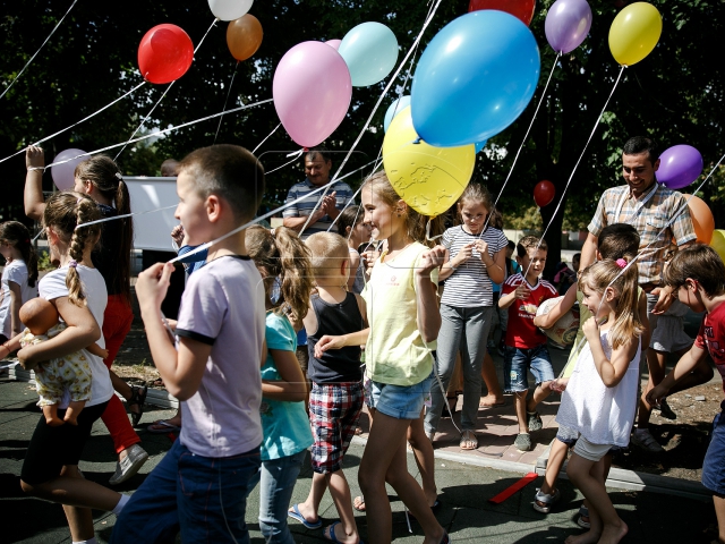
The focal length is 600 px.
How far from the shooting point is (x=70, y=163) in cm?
465

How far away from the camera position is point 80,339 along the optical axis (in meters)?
2.66

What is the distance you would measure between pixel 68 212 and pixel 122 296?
103 centimetres

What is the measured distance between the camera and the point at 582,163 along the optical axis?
11.3 meters

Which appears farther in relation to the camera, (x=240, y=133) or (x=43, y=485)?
(x=240, y=133)

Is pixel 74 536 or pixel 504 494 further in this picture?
pixel 504 494

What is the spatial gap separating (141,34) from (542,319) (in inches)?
297

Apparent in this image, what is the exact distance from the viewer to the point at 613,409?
10.1 ft

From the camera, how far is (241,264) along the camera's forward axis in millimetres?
1899

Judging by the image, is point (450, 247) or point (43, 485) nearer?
point (43, 485)

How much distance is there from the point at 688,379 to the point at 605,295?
6.66 ft

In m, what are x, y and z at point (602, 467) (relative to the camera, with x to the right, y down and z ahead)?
(1.27, 1.04, 3.16)

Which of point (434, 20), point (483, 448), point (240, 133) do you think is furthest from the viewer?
point (240, 133)

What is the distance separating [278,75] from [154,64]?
234cm

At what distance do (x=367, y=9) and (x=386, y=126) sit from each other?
20.0 feet

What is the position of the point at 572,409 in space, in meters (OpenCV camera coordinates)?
(1.14, 0.75, 3.23)

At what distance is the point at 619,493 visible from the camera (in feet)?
12.2

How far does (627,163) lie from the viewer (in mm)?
3996

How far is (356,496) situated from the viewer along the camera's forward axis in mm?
3572

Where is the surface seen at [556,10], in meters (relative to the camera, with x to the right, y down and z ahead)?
(1.49, -2.00, 4.57)

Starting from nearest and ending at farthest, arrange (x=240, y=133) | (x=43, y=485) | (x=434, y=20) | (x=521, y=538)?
(x=43, y=485), (x=521, y=538), (x=434, y=20), (x=240, y=133)

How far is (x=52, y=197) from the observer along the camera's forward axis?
290 cm

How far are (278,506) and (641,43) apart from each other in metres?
4.37
